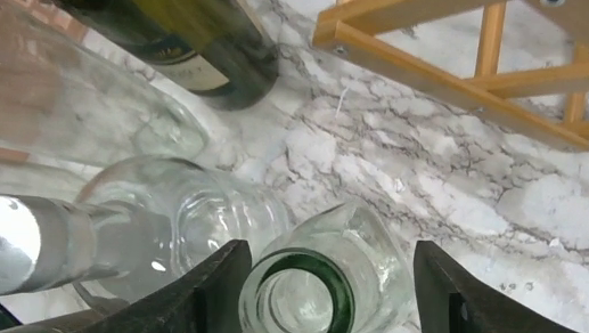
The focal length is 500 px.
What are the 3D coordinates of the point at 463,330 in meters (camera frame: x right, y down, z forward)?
(0.030, 0.029, 0.085)

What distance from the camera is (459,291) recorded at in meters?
0.096

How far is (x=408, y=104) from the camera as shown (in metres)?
0.378

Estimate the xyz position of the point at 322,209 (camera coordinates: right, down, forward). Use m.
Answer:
(0.023, 0.033, 0.381)

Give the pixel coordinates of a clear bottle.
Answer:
(304, 310)

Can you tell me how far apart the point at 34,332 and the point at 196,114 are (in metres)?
0.220

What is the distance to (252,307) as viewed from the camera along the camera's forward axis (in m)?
0.119

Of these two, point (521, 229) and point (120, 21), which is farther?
point (521, 229)

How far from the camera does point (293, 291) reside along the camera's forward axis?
4.71 inches

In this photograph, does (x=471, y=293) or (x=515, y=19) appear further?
(x=515, y=19)

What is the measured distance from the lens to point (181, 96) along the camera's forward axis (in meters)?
0.418

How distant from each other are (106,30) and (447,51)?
0.244 meters

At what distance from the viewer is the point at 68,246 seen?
0.583 feet

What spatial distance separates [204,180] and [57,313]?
23.6cm

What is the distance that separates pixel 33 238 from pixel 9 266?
1.1cm

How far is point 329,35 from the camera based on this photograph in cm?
22.3

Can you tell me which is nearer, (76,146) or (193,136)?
(76,146)

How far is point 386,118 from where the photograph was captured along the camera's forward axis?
38.0 cm
